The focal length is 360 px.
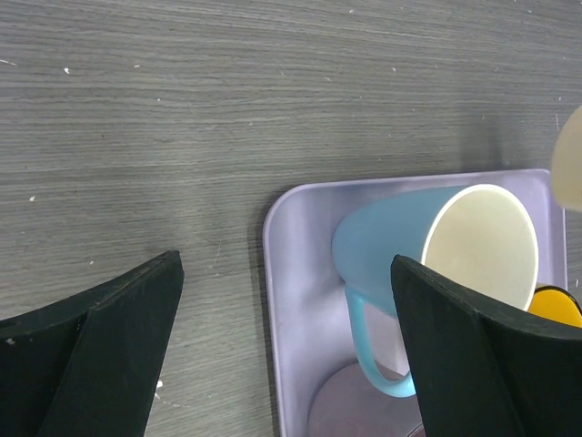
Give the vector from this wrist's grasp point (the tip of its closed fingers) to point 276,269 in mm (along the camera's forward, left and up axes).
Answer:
(92, 7, -16)

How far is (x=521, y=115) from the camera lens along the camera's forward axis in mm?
337

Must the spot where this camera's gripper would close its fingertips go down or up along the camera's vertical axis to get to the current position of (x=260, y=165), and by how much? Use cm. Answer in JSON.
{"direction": "up", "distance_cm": 5.4}

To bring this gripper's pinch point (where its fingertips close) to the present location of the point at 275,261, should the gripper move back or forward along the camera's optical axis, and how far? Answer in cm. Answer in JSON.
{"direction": "forward", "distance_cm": 9.1}

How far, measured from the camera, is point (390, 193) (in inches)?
10.81

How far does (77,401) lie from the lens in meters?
0.08

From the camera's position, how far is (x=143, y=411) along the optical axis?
0.11m

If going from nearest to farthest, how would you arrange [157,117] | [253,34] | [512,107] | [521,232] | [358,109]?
1. [521,232]
2. [157,117]
3. [253,34]
4. [358,109]
5. [512,107]

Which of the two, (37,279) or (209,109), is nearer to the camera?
(37,279)

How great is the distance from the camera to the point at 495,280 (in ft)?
0.66

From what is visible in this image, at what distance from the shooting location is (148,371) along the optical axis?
114 mm

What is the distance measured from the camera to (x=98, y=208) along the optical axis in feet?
0.66

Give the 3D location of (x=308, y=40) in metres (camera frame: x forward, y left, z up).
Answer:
(0.250, -0.012, 0.127)

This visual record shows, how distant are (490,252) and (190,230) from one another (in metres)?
0.18

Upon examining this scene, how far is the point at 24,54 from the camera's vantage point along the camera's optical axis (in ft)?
0.61

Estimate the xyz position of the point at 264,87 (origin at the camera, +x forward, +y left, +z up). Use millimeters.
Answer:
(238, 18, 89)

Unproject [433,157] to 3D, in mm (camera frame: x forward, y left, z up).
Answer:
(296, -118, 53)

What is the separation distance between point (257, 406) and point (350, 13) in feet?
0.95

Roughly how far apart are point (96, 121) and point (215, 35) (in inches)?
3.58

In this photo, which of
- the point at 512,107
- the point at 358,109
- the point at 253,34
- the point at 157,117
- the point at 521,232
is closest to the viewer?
the point at 521,232

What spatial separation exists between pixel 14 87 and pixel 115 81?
0.05m

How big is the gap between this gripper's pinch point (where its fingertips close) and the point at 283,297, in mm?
101

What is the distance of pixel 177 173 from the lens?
218 millimetres

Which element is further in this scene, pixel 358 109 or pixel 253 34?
pixel 358 109

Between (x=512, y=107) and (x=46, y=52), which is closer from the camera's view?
(x=46, y=52)

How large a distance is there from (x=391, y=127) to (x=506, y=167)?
135 mm

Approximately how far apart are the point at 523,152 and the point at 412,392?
0.915 feet
